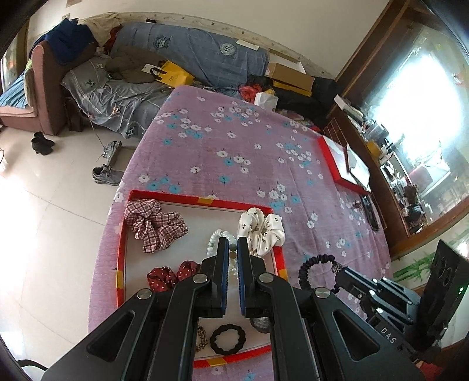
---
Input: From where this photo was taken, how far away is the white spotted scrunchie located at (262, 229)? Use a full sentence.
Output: The estimated depth of the white spotted scrunchie located at (262, 229) from the camera is 32.9 centimeters.
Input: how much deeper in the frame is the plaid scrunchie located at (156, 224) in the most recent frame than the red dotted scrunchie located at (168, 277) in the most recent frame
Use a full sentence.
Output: Taking the red dotted scrunchie located at (168, 277) in the most recent frame as the reference, the plaid scrunchie located at (156, 224) in the most recent frame is farther away by 3.6 centimeters.
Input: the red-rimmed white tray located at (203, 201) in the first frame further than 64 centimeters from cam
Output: nope
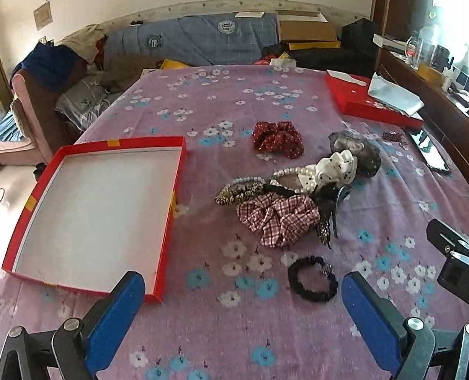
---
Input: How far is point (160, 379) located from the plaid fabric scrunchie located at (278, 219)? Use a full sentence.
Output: The distance of point (160, 379) from the plaid fabric scrunchie located at (278, 219) is about 21.9 centimeters.
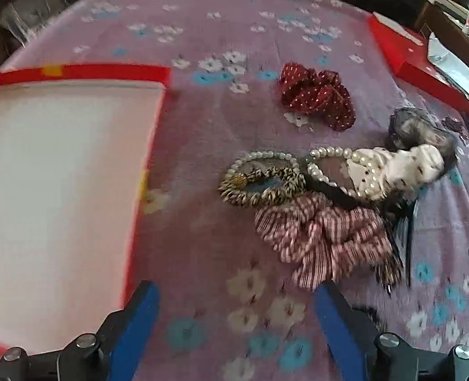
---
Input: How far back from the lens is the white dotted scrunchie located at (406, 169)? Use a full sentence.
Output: In camera coordinates, the white dotted scrunchie located at (406, 169) has a depth of 18.6 centimeters.
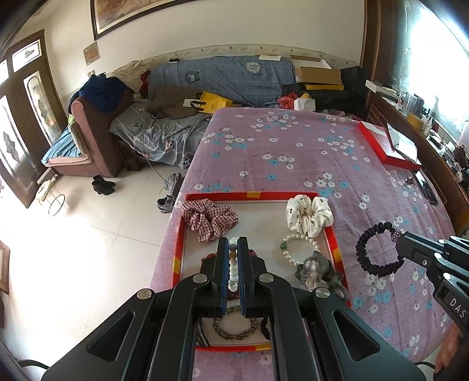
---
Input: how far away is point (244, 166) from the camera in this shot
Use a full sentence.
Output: Seen from the camera, point (244, 166) lies at a depth of 44.1 centimeters.
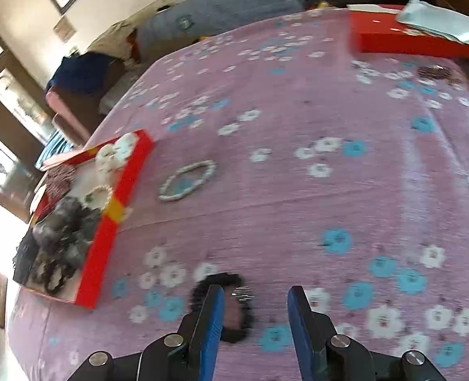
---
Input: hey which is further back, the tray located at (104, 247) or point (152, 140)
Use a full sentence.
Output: Of the tray located at (104, 247) and point (152, 140), the camera is farther from point (152, 140).
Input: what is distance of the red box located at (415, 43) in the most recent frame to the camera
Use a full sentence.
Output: Along the camera's viewing axis, the red box located at (415, 43) in the most recent frame is 27.3 centimeters out.
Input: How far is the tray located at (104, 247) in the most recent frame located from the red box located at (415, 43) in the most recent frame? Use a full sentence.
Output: The segment joining the tray located at (104, 247) in the most recent frame and the red box located at (415, 43) in the most recent frame has a length of 52.9 centimeters.
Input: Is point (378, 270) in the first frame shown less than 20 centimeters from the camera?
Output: nope
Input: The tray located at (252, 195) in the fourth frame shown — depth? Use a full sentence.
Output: Measured from the camera, the tray located at (252, 195) in the fourth frame shown is 34.3 centimeters away.
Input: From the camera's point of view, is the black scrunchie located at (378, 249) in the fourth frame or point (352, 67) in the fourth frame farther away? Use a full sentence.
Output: Between the black scrunchie located at (378, 249) in the fourth frame and point (352, 67) in the fourth frame, the one that lies farther from the camera is point (352, 67) in the fourth frame.
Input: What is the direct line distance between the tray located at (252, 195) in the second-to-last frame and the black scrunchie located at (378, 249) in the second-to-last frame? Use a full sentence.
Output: The tray located at (252, 195) in the second-to-last frame and the black scrunchie located at (378, 249) in the second-to-last frame are 30.0 centimeters apart.
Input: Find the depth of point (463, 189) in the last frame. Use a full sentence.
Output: From where the picture was taken, point (463, 189) in the last frame is about 15.2 centimeters away.
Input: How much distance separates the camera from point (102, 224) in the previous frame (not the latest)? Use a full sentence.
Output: The camera is separated from point (102, 224) in the previous frame (not the latest) by 124.4 centimeters.
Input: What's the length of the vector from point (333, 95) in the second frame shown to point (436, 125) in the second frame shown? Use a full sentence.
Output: The direct distance between point (333, 95) in the second frame shown and point (436, 125) in the second frame shown works out to 42.8 centimeters.
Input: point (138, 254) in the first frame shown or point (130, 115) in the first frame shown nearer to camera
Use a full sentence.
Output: When point (138, 254) in the first frame shown and point (130, 115) in the first frame shown are compared by distance to the camera, the closer is point (138, 254) in the first frame shown.
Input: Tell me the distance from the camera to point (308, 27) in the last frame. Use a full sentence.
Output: The estimated depth of point (308, 27) in the last frame from the camera is 46.9 centimeters.
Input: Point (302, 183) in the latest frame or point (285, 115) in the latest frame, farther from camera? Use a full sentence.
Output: Between point (302, 183) in the latest frame and point (285, 115) in the latest frame, the greater distance from the camera belongs to point (285, 115) in the latest frame.
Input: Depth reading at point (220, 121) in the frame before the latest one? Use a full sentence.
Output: By my estimate, point (220, 121) in the frame before the latest one is 59.3 centimeters from the camera.
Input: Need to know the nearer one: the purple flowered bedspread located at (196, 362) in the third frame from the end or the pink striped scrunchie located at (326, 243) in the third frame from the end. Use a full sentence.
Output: Of the purple flowered bedspread located at (196, 362) in the third frame from the end and the pink striped scrunchie located at (326, 243) in the third frame from the end, nearest the camera position is the purple flowered bedspread.
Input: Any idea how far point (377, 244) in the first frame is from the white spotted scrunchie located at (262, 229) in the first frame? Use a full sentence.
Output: The vector from point (377, 244) in the first frame to the white spotted scrunchie located at (262, 229) in the first frame has a length of 52.8 centimeters.
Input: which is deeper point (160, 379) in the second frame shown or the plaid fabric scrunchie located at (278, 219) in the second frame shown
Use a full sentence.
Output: Between point (160, 379) in the second frame shown and the plaid fabric scrunchie located at (278, 219) in the second frame shown, the more distant from the lens is the plaid fabric scrunchie located at (278, 219) in the second frame shown.
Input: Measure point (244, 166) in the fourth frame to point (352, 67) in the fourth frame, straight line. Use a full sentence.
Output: Point (244, 166) in the fourth frame and point (352, 67) in the fourth frame sit about 156.8 centimeters from each other.
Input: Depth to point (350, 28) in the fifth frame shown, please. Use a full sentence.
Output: Point (350, 28) in the fifth frame shown appears at a camera distance of 40.9 centimeters.
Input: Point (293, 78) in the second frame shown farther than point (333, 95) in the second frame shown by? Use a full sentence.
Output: Along the optical axis, point (293, 78) in the second frame shown is offset behind point (333, 95) in the second frame shown by 8.9 centimeters.
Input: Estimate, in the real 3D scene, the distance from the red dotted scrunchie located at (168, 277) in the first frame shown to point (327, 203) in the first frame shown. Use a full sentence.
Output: The red dotted scrunchie located at (168, 277) in the first frame shown and point (327, 203) in the first frame shown sit about 47.5 centimeters from each other.
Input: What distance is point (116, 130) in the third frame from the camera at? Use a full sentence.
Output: Point (116, 130) in the third frame has a depth from the camera of 22.7 centimeters.
